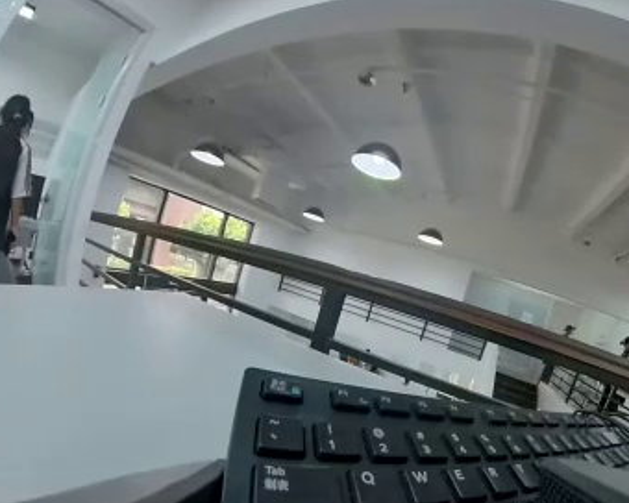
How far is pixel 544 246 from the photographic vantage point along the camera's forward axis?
10.926 ft

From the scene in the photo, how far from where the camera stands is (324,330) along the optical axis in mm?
802

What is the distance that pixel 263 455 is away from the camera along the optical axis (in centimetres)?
6.7

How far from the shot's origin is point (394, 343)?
367.4 cm

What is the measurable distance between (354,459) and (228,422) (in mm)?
159

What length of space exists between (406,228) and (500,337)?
4.112m

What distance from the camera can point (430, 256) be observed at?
167.47 inches

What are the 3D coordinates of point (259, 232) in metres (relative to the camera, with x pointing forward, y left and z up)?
(5.557, 1.026, 0.377)

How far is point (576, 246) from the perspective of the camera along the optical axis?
3.104 meters

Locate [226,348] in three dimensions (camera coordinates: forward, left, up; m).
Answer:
(0.342, 0.114, -0.116)

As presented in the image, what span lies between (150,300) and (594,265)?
503.6 centimetres

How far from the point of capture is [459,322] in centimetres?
58.0

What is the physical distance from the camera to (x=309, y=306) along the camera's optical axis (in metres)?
4.679

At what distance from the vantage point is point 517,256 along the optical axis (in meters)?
3.540

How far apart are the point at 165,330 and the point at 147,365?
111mm

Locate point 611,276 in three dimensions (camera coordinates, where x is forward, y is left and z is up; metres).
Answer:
(2.778, -4.406, -0.042)

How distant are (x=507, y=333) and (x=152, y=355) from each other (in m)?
0.658
